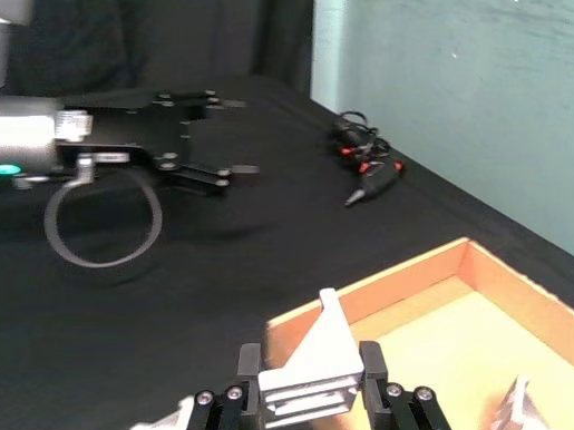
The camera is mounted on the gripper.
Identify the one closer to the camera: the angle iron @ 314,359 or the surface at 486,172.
the angle iron @ 314,359
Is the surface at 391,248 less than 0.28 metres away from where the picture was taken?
no
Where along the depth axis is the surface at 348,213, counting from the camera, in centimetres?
approximately 47.4 centimetres
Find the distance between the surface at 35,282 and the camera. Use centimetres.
approximately 35.6 centimetres
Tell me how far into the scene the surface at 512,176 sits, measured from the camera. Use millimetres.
approximately 765 millimetres
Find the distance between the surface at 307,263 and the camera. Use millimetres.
approximately 403 millimetres
